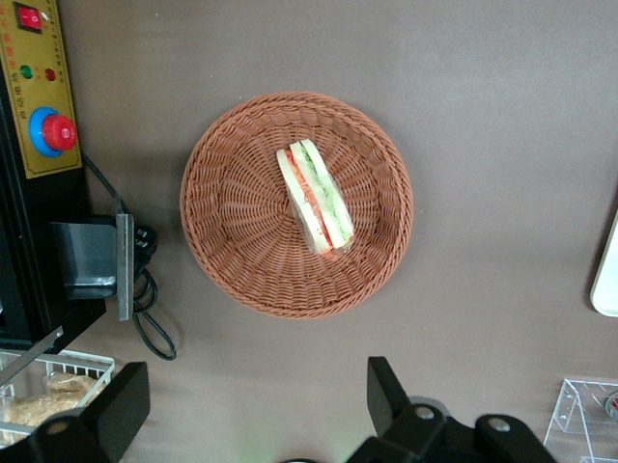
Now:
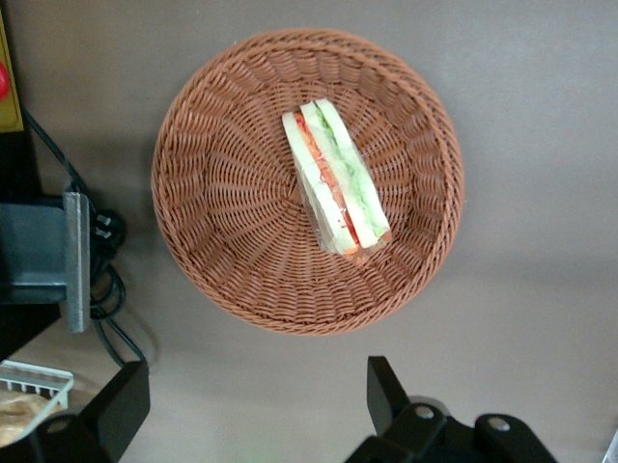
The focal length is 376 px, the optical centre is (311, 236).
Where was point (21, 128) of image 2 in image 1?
[80, 166]
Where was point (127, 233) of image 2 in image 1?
[159, 243]
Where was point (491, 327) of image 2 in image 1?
[449, 310]
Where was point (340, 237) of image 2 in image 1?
[318, 241]
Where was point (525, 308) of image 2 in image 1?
[475, 294]
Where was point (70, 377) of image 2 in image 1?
[111, 362]
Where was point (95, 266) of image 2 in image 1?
[134, 270]
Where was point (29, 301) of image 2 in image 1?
[87, 297]
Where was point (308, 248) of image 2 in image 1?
[300, 251]
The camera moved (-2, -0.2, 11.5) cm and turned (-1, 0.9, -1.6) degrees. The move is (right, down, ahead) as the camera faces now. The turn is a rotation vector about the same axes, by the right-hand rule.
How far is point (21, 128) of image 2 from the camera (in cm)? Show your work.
Match in image 1: (80, 166)
Lens distortion: small
Without the rotation = (80, 166) rotated by (1, -0.9, 1.6) degrees = (73, 152)
Shift in x = 73 − 21 = 52 px
Pixels from centre = 73 − 311 = -238 px
Depth = (focal length × move right − pixels from centre × move ahead) / shift = (376 × (-2) − (-238) × 11.5) / 52 = (-752 − (-2737)) / 52 = 1985 / 52 = 38.2 cm
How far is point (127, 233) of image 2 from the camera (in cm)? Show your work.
Match in image 1: (159, 243)
Lens distortion: small
Without the rotation = (159, 243) rotated by (1, -0.9, 1.6) degrees = (152, 232)
Shift in x = 152 − 127 = 25 px
Pixels from centre = 152 − 311 = -159 px
Depth = (focal length × move right − pixels from centre × move ahead) / shift = (376 × (-2) − (-159) × 11.5) / 25 = (-752 − (-1828.5)) / 25 = 1076.5 / 25 = 43.1 cm
